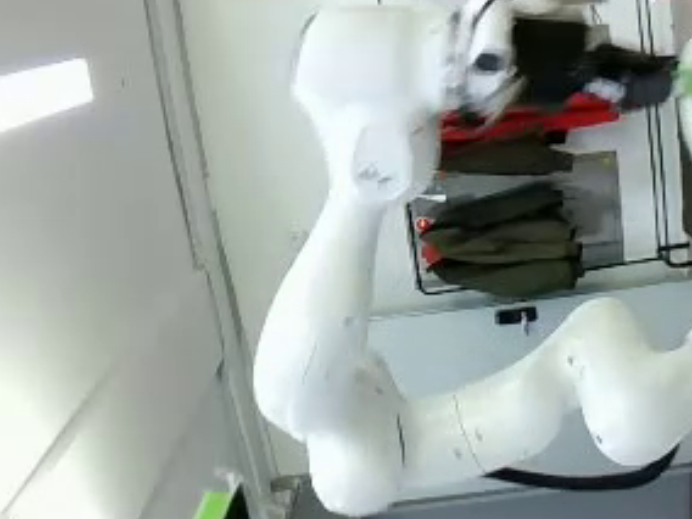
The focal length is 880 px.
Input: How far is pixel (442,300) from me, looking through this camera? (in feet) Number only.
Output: 13.9
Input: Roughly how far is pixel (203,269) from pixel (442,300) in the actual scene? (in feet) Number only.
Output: 3.8
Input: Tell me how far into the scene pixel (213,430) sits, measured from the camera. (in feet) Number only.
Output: 13.2
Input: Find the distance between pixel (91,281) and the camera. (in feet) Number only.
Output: 9.8
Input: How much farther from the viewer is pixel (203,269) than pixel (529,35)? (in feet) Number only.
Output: 11.1
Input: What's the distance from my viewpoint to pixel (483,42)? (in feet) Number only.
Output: 2.2
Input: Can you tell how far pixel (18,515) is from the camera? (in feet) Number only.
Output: 7.6
